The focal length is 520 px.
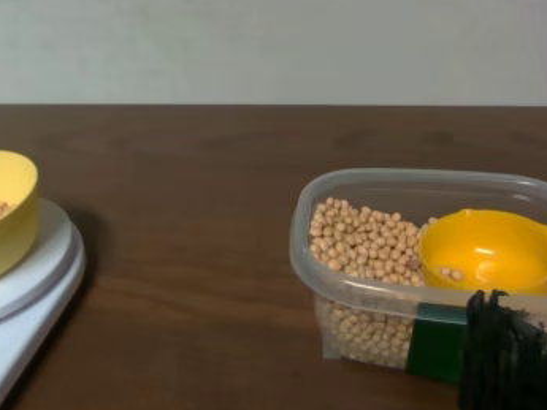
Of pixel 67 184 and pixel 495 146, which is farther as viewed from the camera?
pixel 495 146

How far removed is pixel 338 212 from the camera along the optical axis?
32.0 cm

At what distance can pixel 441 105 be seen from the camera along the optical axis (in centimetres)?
60.5

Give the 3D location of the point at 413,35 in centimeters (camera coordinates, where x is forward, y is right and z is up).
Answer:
(57.2, 14.8, 18.3)

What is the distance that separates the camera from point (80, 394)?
0.29 m

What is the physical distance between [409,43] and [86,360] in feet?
1.52

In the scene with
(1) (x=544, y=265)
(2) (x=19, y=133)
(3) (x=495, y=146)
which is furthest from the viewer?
(2) (x=19, y=133)

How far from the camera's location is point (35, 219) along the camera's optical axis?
32.8 centimetres

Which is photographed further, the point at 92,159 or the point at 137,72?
the point at 137,72

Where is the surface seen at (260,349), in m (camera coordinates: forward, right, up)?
(0.314, -0.009, -0.086)

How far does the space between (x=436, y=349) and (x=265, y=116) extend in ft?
1.20

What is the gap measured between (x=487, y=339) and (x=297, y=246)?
0.19 meters

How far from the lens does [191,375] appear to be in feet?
0.98

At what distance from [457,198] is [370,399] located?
13.4 cm

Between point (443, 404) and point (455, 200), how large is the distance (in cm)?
12.2

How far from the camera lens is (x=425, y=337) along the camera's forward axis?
27.4 cm

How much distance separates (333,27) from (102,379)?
0.44 metres

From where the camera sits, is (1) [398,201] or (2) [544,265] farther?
(1) [398,201]

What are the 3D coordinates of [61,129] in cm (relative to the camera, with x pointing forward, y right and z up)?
(58.4, -25.4, 9.1)

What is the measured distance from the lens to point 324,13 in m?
0.56

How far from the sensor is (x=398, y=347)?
0.942 feet

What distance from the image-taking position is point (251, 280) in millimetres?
363

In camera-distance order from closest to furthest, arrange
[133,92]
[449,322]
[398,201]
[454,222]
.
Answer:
1. [449,322]
2. [454,222]
3. [398,201]
4. [133,92]
